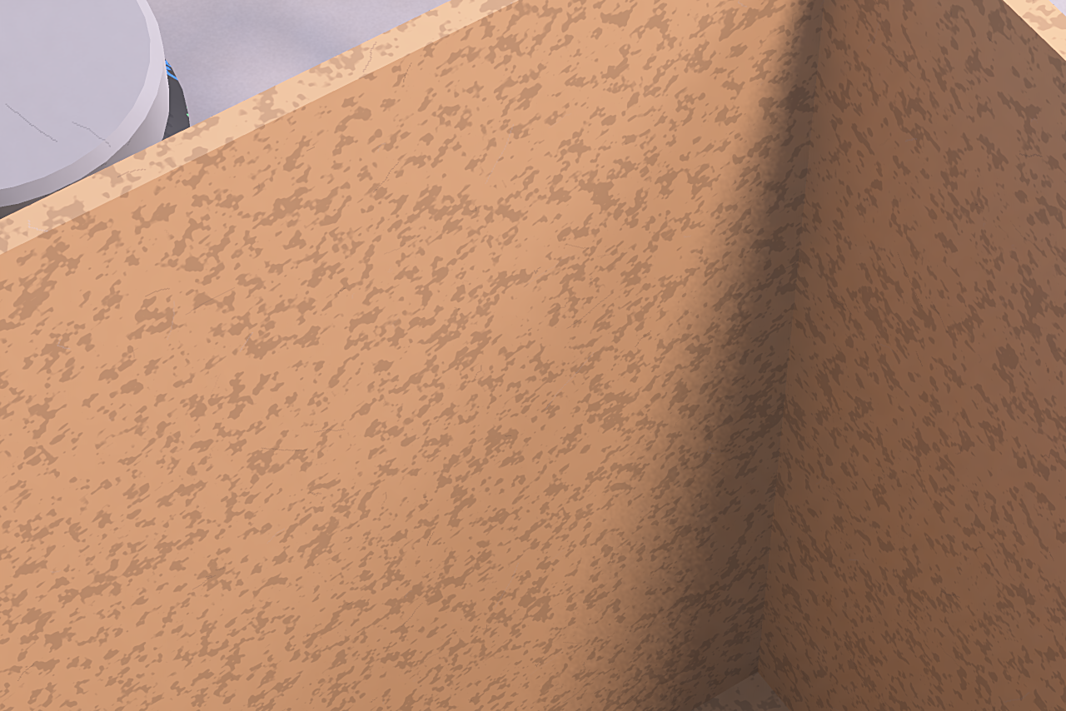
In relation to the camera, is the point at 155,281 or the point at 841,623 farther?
the point at 841,623

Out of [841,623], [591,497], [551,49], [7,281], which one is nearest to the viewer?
[7,281]

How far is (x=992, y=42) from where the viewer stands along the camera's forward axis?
440 mm

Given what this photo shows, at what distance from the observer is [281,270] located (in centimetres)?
44.4

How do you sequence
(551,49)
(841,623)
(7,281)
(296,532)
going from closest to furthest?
(7,281) → (551,49) → (296,532) → (841,623)

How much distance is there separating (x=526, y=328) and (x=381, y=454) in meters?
0.029

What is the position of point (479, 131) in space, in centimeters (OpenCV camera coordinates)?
(-0.7, -3.1, 44.8)

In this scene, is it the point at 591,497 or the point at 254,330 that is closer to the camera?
the point at 254,330

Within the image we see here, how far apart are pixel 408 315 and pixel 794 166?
7.1 cm

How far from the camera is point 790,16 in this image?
18.63 inches

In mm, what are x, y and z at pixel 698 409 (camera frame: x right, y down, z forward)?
(27, 9, 538)

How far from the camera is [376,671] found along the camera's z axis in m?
0.536

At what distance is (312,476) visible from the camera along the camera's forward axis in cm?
48.4

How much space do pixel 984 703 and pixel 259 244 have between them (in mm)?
169

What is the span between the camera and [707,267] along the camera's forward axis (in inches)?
20.02

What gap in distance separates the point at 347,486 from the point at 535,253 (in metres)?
0.047

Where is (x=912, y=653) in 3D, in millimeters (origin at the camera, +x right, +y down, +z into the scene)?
(65, 51, 556)

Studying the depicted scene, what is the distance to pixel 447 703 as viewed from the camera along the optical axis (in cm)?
55.9

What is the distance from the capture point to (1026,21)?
0.430m

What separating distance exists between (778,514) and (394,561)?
0.300 ft

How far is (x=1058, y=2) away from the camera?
0.733 m

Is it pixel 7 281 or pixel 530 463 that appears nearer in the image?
pixel 7 281

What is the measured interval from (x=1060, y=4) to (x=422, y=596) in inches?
10.72
